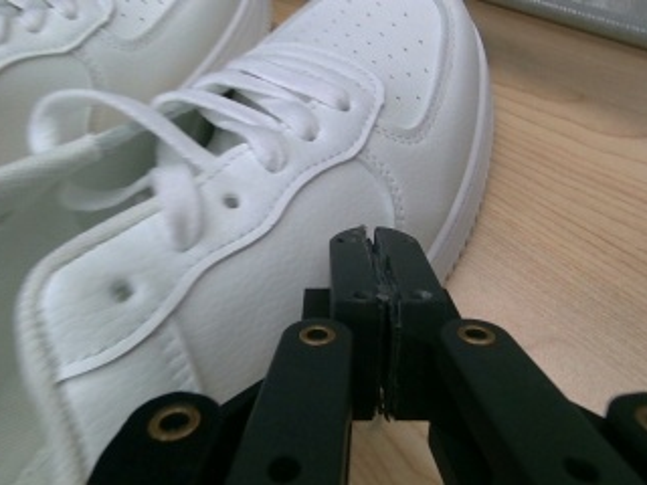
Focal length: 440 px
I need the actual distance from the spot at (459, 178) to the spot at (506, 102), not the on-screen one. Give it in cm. 6.3
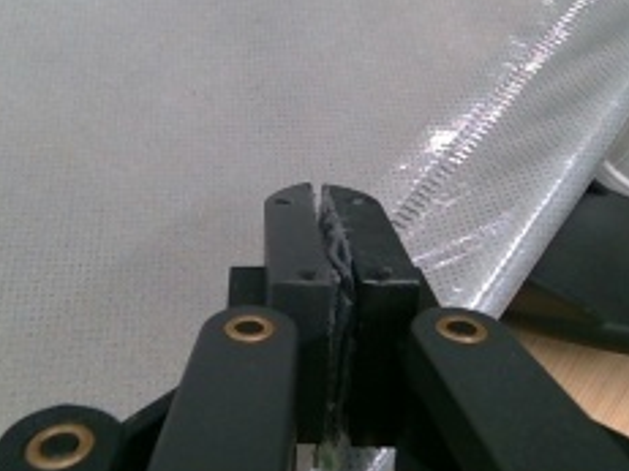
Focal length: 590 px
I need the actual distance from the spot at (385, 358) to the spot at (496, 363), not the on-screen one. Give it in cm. 1.8
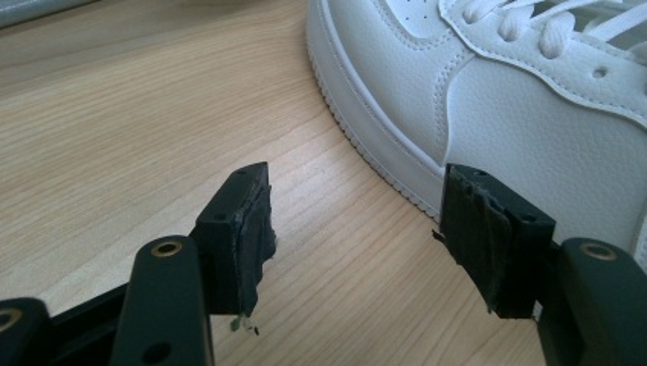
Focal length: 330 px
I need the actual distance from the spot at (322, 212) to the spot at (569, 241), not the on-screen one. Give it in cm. 10.1
